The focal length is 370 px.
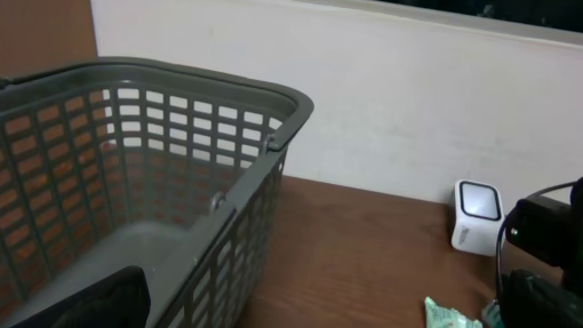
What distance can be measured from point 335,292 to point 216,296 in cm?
27.6

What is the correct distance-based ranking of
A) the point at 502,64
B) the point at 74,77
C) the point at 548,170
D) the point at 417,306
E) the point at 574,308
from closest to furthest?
the point at 574,308
the point at 74,77
the point at 417,306
the point at 502,64
the point at 548,170

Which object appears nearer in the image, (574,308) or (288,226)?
(574,308)

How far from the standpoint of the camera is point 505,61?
62.5cm

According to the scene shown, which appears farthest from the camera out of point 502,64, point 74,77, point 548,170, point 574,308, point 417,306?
point 548,170

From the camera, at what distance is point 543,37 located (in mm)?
606

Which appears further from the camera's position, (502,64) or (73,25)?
(73,25)

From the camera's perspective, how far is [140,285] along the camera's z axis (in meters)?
0.10

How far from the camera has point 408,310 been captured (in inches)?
20.53

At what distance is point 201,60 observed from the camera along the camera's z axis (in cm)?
75.3

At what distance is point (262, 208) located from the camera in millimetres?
365

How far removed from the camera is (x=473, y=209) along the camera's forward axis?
639 mm

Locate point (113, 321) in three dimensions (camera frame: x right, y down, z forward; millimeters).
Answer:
(-39, 35, 87)

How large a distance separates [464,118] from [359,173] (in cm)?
23.8

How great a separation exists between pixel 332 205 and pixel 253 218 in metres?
0.41

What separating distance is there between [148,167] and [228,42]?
1.004 ft

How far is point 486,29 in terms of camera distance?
61.9 centimetres

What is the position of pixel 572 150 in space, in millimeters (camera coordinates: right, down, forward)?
(539, -26, 664)

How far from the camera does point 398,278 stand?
576mm

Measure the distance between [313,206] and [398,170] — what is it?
7.71 inches

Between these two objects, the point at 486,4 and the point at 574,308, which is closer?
the point at 574,308

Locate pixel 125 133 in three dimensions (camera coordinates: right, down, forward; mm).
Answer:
(-227, -43, 530)

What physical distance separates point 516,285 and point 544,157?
0.74m
